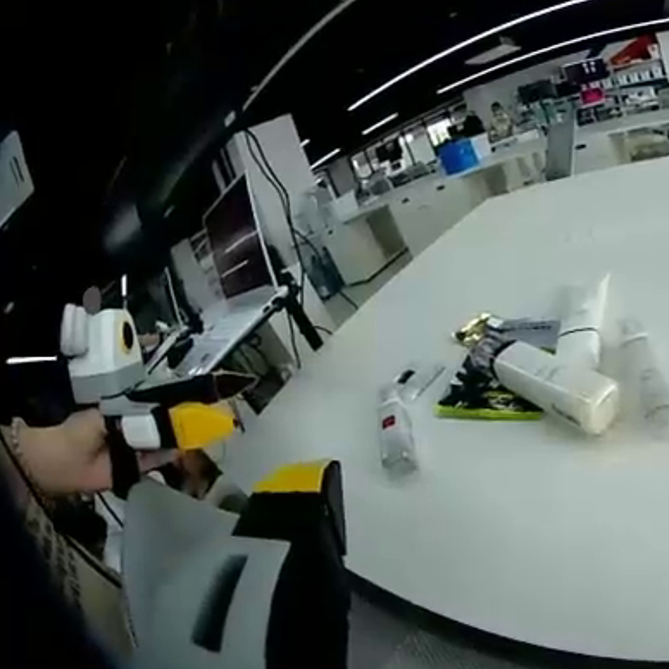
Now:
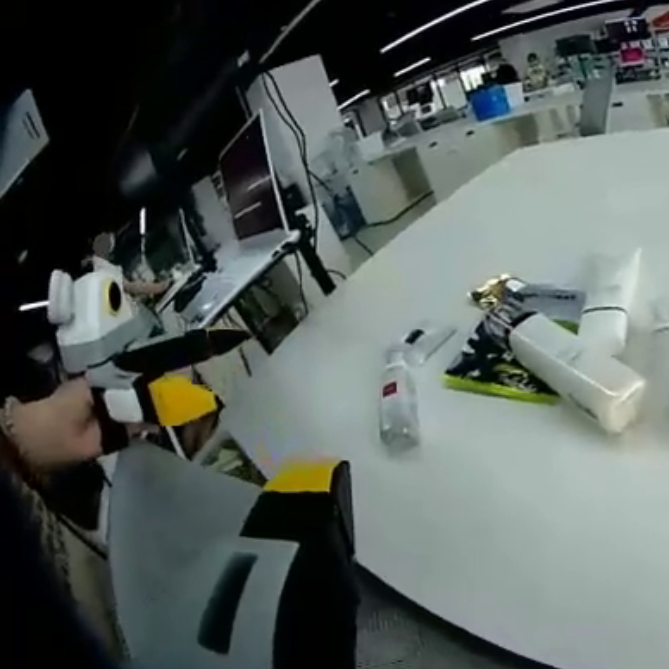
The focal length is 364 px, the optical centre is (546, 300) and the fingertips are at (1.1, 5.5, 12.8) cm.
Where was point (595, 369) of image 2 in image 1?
[572, 381]
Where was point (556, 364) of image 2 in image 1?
[536, 382]
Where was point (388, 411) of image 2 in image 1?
[388, 440]
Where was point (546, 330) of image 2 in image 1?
[526, 354]
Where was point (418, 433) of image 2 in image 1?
[416, 458]
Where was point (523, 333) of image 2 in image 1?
[505, 360]
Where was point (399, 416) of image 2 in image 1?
[398, 443]
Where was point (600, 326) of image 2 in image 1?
[575, 345]
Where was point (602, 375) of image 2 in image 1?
[579, 384]
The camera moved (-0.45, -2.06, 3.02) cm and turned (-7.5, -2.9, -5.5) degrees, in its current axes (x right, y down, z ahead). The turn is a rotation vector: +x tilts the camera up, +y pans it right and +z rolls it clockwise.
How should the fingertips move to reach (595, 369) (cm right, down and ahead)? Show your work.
Same point in image 1: (572, 381)
Lens distortion: small
Without the rotation = (572, 381) rotated by (7.5, 2.9, 5.5) degrees = (584, 335)
Disparity in y = 335 - 369 = -34 px
Pixels from centre = 335 - 300 = 35 px
Depth = (focal length * move down - pixels from centre * move ahead) / disparity = (364 * (-2.06) - 35 * 3.02) / (-34) = (-749.84 - 105.7) / (-34) = -855.54 / (-34) = 25.2 cm
Right of the camera ≈ 3.5 cm
Down from the camera ≈ 4.9 cm
From the fingertips = (right, down, depth) - fingertips = (3.5, 4.9, 25.2) - (1.1, 5.5, 12.8) = (2.4, -0.6, 12.4) cm
Between the fingers? no
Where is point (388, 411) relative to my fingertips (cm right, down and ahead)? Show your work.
Same point in image 1: (388, 440)
Lens distortion: too large to triangulate
Estimated depth ≈ 27.4 cm
Right of the camera ≈ -13.2 cm
Down from the camera ≈ 9.2 cm
From the fingertips = (right, down, depth) - fingertips = (-13.2, 9.2, 27.4) - (1.1, 5.5, 12.8) = (-14.3, 3.7, 14.6) cm
Between the fingers? no
